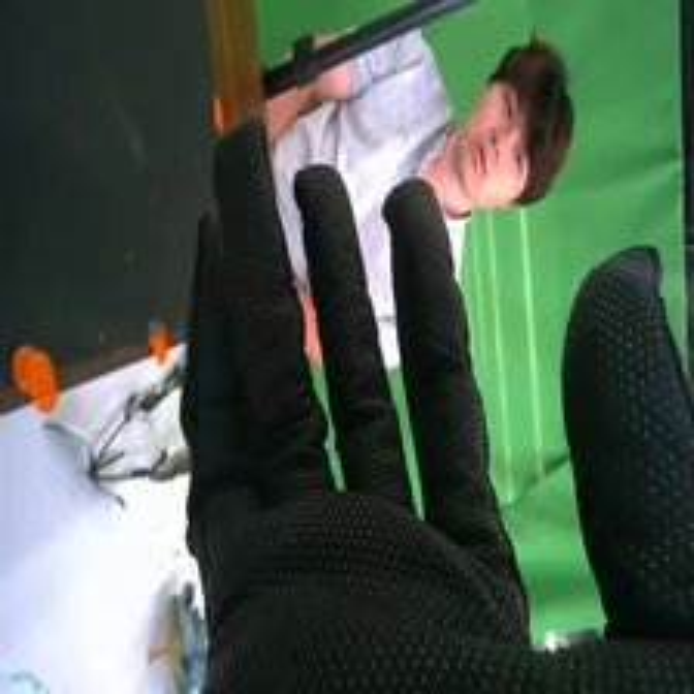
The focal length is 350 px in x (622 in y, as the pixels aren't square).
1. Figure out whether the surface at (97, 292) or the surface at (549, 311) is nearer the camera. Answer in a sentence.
Of the surface at (97, 292) and the surface at (549, 311), the one nearer the lens is the surface at (97, 292).
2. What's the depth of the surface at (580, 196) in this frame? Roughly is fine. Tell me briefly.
The depth of the surface at (580, 196) is 1152 millimeters.
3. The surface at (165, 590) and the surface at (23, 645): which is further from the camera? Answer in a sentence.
Seen from the camera, of the surface at (165, 590) and the surface at (23, 645) the further one is the surface at (165, 590).
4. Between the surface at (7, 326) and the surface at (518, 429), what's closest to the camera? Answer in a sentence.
In the comparison between the surface at (7, 326) and the surface at (518, 429), the closer to the camera is the surface at (7, 326).
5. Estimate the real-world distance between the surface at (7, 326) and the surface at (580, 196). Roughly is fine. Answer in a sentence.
The vector from the surface at (7, 326) to the surface at (580, 196) has a length of 1381 millimeters.
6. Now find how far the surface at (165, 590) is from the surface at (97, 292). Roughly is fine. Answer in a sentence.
The segment joining the surface at (97, 292) and the surface at (165, 590) has a length of 115 millimeters.
